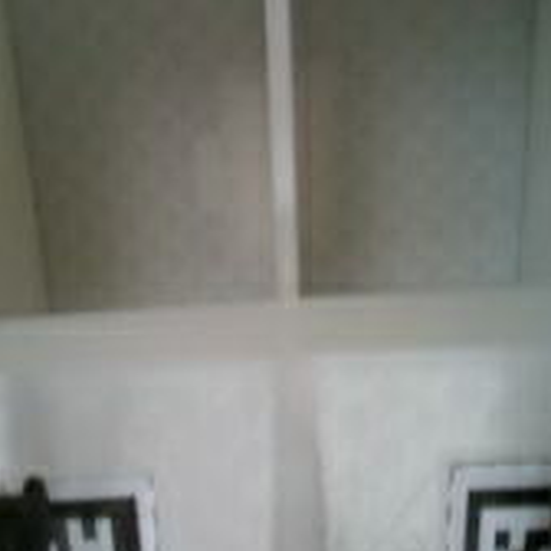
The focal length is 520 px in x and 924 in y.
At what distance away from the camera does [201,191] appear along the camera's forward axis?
0.131m

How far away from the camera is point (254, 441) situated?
8.6cm

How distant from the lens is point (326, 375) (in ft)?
0.272

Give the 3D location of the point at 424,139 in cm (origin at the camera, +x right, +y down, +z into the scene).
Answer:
(3.7, -1.9, 12.9)

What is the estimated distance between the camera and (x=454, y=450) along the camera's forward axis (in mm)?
85

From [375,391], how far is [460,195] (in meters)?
0.063

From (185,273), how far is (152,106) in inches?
1.02

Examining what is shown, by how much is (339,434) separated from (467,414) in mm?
20

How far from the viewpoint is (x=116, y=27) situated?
4.79 inches

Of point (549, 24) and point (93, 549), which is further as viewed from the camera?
point (549, 24)

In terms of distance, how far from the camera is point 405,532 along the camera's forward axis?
0.089m

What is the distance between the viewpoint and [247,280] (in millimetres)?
137

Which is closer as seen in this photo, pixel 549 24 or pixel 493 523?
pixel 493 523

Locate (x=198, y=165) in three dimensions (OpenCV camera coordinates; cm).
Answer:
(-1.9, -1.6, 13.0)

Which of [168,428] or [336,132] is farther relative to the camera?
[336,132]

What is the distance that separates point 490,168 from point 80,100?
102 mm

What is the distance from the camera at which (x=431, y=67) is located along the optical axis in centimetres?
12.5

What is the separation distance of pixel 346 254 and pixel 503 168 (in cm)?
4.1

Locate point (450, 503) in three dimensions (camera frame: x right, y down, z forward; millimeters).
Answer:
(29, 21, 88)

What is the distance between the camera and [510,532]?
8.9cm
